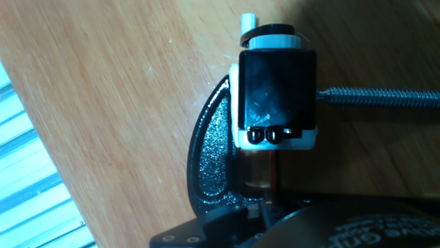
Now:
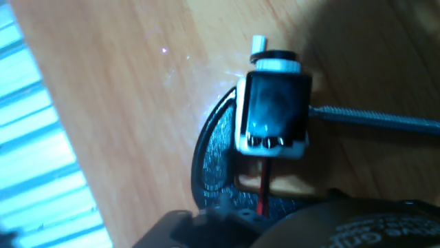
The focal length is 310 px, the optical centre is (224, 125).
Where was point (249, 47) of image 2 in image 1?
[239, 26]
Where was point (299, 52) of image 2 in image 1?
[297, 27]
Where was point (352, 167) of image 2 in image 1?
[368, 154]
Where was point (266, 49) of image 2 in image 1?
[258, 26]
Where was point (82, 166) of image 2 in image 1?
[64, 176]
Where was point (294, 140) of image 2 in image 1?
[303, 129]
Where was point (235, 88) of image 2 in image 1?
[228, 76]
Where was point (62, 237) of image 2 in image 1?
out of view
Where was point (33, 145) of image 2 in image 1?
[8, 157]
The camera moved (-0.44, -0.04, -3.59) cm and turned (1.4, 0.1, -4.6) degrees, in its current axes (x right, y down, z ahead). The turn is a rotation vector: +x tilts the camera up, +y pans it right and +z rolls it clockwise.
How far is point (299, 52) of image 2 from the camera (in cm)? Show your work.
Match in image 1: (297, 27)
Lens distortion: small
Corrected for the turn = (297, 27) rotated by (-1.4, -0.1, 4.6) degrees = (303, 41)
Parallax in y = 41 - 52 = -11 px
Pixels from centre = 41 - 125 = -84 px
Depth = (focal length * move down - pixels from centre * move ahead) / parallax = (310 * (-0.04) - (-84) * (-3.59)) / (-11) = (-12.4 - 301.56) / (-11) = -313.96 / (-11) = 28.5 cm
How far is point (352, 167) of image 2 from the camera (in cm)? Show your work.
Match in image 1: (368, 154)
Lens distortion: small
Corrected for the turn = (368, 154) rotated by (-1.4, -0.1, 4.6) degrees = (365, 173)
Parallax in x = 365 - 352 = 13 px
Pixels from centre = 365 - 224 = 141 px
Depth = (focal length * move right - pixels from centre * move ahead) / parallax = (310 * (-0.44) - 141 * (-3.59)) / 13 = (-136.4 - (-506.19)) / 13 = 369.79 / 13 = 28.4 cm
